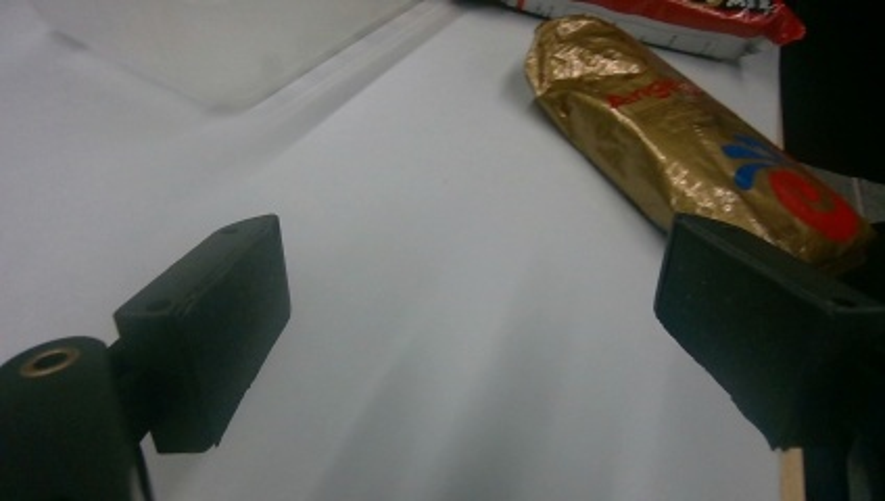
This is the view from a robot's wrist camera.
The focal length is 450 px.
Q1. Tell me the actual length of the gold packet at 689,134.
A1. About 16.9 cm

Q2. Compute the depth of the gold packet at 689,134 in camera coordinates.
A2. About 19.4 cm

